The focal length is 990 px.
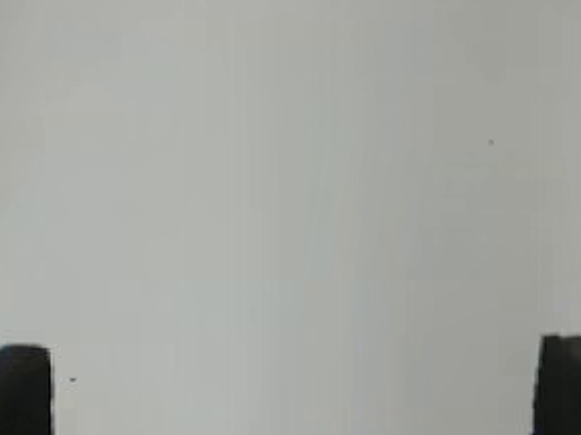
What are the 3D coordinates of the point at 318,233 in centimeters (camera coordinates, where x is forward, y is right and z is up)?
(37.1, 1.1, -0.6)

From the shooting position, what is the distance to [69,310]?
0.364 m

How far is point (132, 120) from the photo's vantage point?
0.382m

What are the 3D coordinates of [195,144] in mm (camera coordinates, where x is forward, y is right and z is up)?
(380, -36, 28)

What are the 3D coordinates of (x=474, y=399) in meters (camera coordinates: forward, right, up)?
(0.356, 0.066, -0.065)

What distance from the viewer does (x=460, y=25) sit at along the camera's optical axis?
0.392 meters

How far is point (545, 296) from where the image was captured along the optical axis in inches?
14.38

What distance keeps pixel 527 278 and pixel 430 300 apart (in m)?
0.037

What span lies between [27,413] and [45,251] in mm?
269

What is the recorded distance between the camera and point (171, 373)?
0.358m

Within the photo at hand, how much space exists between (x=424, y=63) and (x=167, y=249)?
4.86 inches

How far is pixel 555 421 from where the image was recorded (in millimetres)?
111

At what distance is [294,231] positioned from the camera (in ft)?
1.218

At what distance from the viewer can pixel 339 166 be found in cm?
37.7

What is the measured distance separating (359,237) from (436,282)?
3.3cm

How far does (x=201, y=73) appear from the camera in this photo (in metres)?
0.387

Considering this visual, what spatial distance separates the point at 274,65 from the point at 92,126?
0.074m
